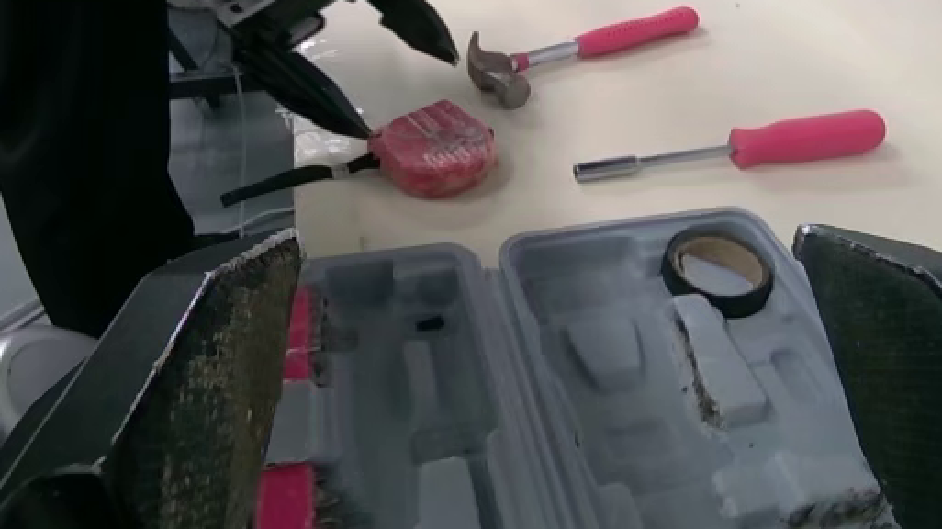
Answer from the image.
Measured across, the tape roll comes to 4.3 cm.
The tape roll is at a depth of 30.7 cm.
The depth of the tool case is 22.7 cm.
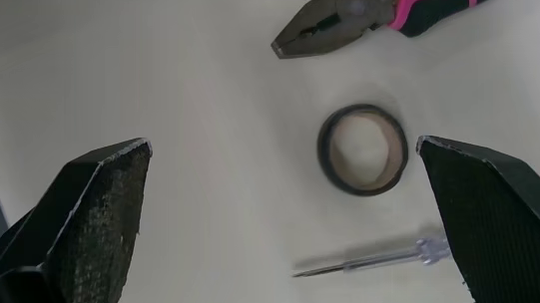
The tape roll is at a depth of 18.5 cm.
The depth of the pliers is 18.2 cm.
